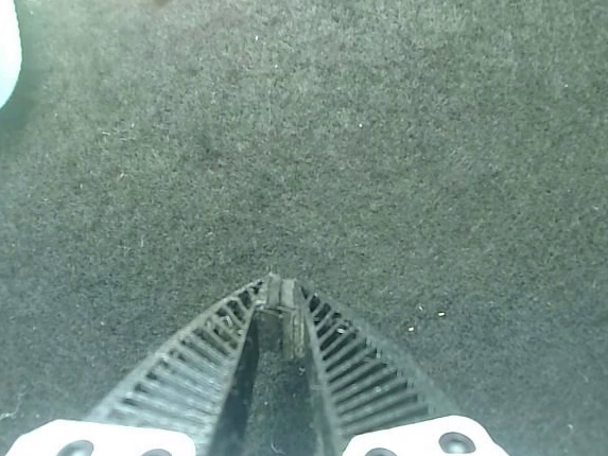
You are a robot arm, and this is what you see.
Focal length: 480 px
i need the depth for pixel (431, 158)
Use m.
The depth is 0.14 m.
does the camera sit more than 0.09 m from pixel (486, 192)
Yep
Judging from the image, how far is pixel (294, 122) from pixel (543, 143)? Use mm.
Best guess: 71 mm.
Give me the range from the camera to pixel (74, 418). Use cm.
About 14 cm from the camera.
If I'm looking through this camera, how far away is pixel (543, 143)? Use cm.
13 cm or so.
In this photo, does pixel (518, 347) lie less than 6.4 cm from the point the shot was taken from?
Nope
